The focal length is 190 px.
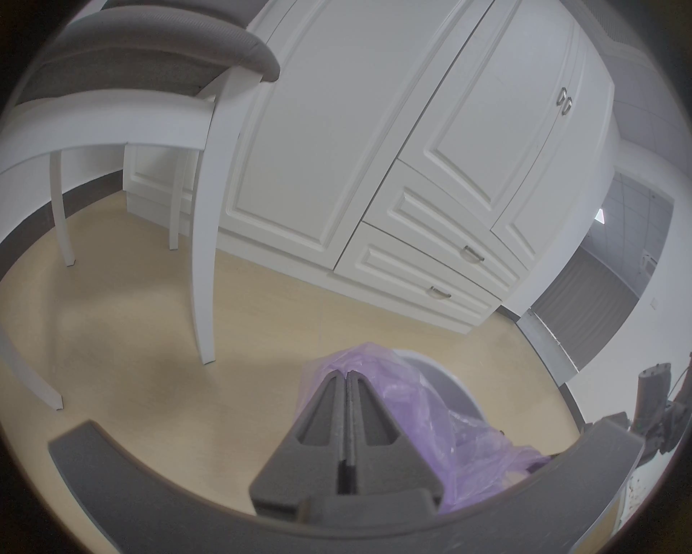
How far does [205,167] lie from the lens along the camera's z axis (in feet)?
0.378

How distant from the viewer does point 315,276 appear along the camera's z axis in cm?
60.1

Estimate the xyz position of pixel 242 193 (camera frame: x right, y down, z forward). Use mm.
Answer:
(-269, -222, 425)

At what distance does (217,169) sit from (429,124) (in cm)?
47.0

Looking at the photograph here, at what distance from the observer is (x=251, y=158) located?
377mm

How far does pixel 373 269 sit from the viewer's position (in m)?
0.586

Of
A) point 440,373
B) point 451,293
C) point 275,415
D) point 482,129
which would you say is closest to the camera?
point 440,373

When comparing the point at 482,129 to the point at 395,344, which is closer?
the point at 482,129

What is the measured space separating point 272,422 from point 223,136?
0.396 metres

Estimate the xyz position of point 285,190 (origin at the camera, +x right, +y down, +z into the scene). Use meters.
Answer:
(-0.150, -0.220, 0.432)

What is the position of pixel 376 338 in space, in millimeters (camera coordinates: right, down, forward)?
(97, 187, 562)

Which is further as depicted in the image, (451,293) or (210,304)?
(451,293)

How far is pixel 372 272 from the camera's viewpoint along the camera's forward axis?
59.0 centimetres

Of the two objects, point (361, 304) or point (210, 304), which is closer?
point (210, 304)

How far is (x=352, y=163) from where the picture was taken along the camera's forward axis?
0.403 meters

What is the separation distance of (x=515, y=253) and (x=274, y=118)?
35.40 inches

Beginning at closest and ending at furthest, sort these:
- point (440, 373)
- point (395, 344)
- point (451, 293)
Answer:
point (440, 373) → point (395, 344) → point (451, 293)

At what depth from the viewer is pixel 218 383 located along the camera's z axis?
0.266 m

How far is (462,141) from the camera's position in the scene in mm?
365

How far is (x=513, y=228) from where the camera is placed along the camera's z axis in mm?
510

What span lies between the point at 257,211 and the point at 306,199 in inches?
5.54

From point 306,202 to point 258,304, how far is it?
289 mm

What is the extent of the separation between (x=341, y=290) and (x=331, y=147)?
1.427ft
